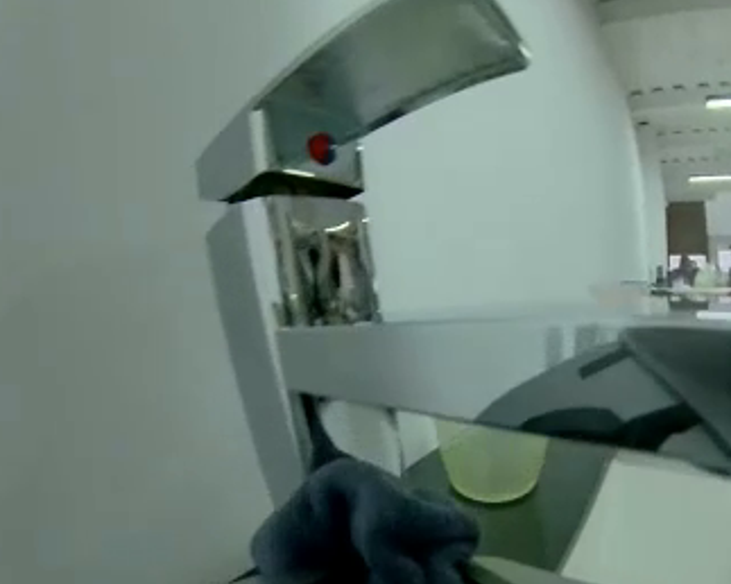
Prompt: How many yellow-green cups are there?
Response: One

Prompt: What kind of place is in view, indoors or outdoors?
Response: Indoors, in a white-walled room

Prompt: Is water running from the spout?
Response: No, no water is coming out of the spout.

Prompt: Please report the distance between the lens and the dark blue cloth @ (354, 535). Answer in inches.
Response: 2.9

